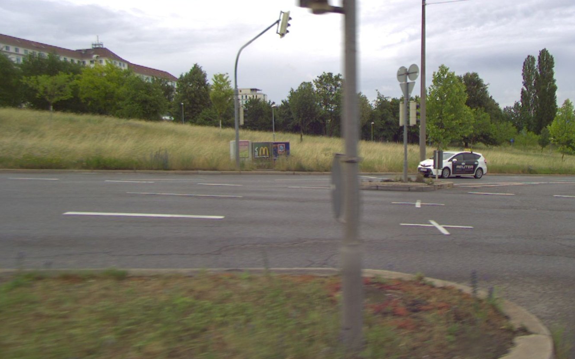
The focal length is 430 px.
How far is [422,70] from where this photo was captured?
2753 centimetres

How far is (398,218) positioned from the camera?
8592mm

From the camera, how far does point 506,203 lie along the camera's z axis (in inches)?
446

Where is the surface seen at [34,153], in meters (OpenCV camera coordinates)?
(-10.26, -1.05, 18.04)

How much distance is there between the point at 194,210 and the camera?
8569mm

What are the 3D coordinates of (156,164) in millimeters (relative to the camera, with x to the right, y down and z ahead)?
(-5900, -662, 19688)

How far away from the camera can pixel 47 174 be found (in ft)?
48.0

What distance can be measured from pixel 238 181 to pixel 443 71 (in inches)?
1044

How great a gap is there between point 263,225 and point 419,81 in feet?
75.9

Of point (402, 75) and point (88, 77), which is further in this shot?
point (88, 77)

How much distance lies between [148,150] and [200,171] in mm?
3929

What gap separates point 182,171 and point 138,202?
1045 cm

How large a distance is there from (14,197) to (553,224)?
11.2 m

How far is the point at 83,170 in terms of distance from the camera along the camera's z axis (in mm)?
17594

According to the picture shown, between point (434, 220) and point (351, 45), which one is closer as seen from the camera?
point (351, 45)

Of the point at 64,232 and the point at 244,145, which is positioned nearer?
the point at 64,232

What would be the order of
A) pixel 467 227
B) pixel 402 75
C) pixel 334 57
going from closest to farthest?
1. pixel 334 57
2. pixel 467 227
3. pixel 402 75

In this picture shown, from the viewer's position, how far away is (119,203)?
9180 millimetres

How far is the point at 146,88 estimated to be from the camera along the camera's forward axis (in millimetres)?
53606

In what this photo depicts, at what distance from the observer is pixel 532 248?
6432 mm

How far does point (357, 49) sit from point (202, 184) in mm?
10963

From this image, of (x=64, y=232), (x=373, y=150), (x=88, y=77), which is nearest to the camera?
(x=64, y=232)

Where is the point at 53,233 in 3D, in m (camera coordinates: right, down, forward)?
(-3.40, 0.75, 6.51)
